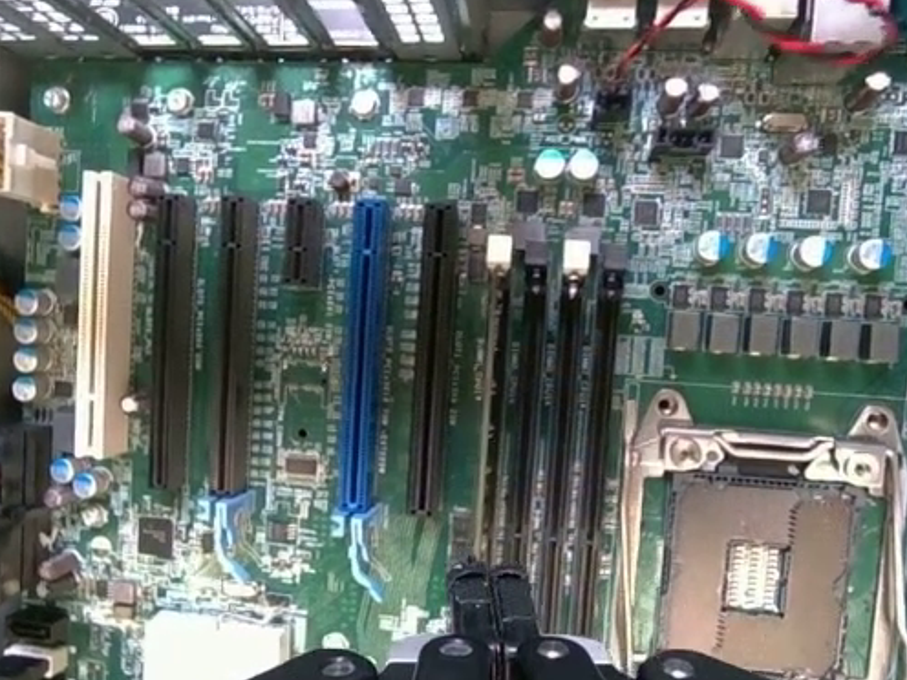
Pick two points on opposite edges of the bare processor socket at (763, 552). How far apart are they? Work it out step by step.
Actual size: about 7.5 cm
Opposite edges: (623, 542), (899, 562)
Size in the image = sqrt((899 - 623)^2 + (562 - 542)^2) = 277 px
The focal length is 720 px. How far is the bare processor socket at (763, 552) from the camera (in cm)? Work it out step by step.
Depth = focal length * actual size / size in the image = 720 * 7.5 / 277 = 19.5 cm
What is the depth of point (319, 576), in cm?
22.4
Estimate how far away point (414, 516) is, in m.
0.217
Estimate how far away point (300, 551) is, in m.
0.224
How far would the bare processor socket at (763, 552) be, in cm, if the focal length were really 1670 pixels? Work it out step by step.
Depth = focal length * actual size / size in the image = 1670 * 7.5 / 277 = 45.2 cm
